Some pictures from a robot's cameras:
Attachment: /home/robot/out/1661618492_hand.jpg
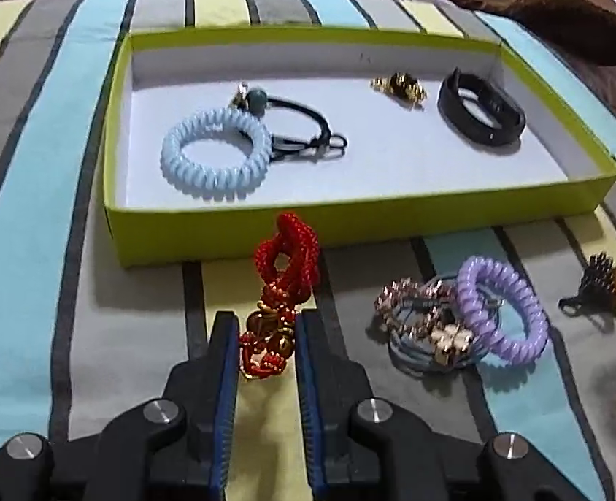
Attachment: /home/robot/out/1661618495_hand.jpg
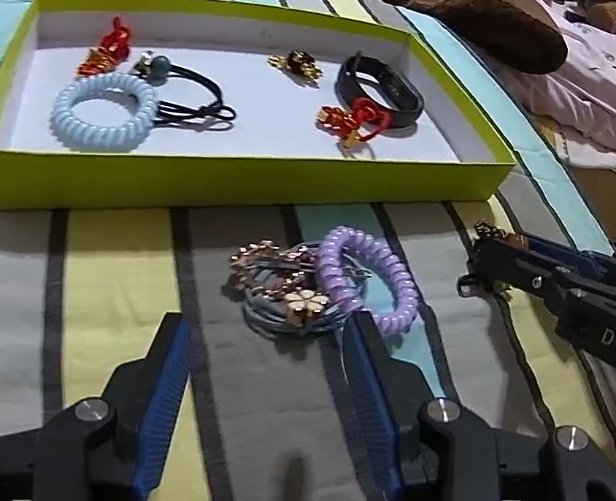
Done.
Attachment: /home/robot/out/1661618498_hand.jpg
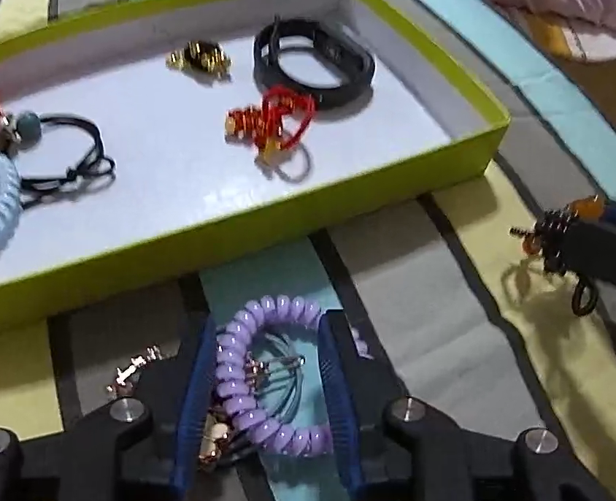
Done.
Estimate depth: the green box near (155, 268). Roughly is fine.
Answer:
142 mm
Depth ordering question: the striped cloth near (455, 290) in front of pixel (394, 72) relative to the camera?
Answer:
yes
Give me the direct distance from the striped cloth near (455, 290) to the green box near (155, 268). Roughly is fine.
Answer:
111 mm
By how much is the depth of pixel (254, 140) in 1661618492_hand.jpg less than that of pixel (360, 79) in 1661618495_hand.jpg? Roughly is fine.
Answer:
93 mm
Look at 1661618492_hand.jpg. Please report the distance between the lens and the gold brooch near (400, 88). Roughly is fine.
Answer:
276 mm
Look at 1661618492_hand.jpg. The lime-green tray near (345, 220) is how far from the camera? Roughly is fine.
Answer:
183 mm
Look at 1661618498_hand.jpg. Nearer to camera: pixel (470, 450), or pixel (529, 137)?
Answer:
pixel (470, 450)
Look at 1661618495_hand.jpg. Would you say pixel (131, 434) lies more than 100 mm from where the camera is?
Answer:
no
